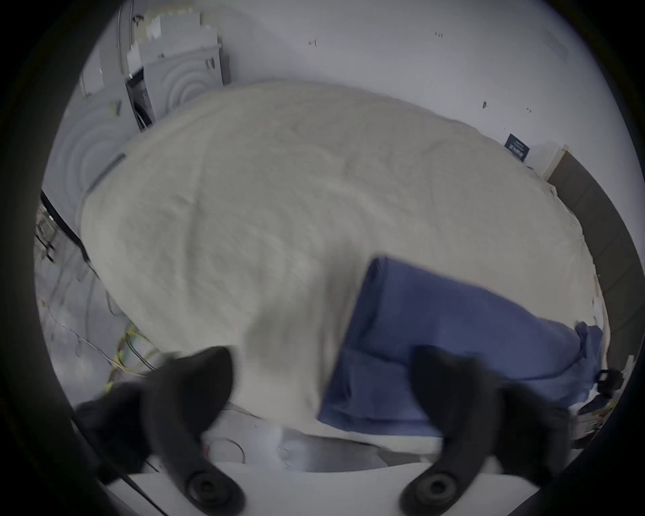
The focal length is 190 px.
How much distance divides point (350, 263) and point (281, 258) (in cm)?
6.3

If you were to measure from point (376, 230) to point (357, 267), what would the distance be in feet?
0.164

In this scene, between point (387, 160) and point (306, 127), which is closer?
point (387, 160)

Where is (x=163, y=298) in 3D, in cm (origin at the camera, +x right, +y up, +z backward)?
(-16.0, -4.0, -14.5)

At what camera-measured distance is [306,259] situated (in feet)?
0.564

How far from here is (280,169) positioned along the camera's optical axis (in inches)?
9.39

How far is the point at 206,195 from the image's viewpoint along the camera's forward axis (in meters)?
0.211

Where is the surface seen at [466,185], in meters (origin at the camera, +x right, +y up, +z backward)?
(0.263, 0.134, -0.269)

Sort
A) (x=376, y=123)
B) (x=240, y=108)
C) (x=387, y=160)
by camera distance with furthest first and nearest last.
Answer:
1. (x=240, y=108)
2. (x=376, y=123)
3. (x=387, y=160)

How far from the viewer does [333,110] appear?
0.390 meters

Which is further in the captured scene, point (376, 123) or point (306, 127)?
point (376, 123)

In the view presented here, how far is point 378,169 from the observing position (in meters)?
0.254

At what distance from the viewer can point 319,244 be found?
18.1 centimetres

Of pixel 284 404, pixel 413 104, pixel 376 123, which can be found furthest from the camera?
pixel 413 104

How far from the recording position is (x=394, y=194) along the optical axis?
8.92 inches

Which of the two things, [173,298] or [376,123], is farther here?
[376,123]

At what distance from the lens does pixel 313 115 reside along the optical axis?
0.360m

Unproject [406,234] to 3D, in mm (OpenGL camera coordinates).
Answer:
(91, 26, -195)

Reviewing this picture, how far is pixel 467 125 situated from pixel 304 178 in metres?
1.059

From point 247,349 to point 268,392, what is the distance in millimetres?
39

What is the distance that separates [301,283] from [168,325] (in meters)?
0.138

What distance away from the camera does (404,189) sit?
0.772ft

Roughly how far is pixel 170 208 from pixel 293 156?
0.636 ft
